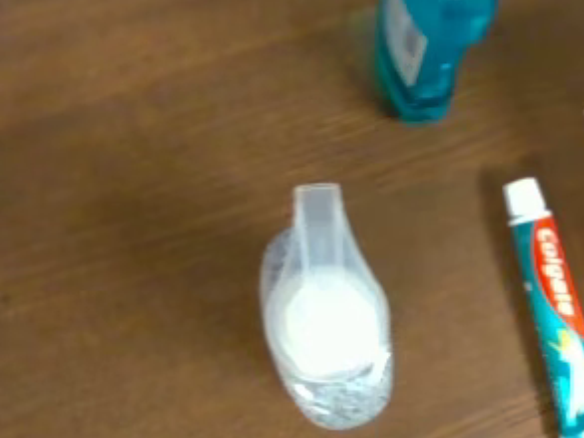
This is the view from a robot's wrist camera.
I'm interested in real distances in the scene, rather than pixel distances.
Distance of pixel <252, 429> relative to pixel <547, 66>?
The real-world distance between pixel <547, 66> and pixel <252, 429> is approximately 26.5 cm.
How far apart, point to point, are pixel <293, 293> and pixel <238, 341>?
The distance separating pixel <293, 293> and pixel <238, 341> is roughly 17.1 cm.
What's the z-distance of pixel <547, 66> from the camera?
The z-distance from the camera to pixel <547, 66> is 37.0 cm.
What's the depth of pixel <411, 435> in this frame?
The range from the camera to pixel <411, 435> is 33.6 cm.
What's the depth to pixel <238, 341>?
Pixel <238, 341> has a depth from the camera of 35.2 cm.
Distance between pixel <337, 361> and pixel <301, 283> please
distance from pixel <337, 361> to pixel <301, 283> is roughly 2.7 cm
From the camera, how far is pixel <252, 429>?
The range from the camera to pixel <252, 429> is 34.3 cm.
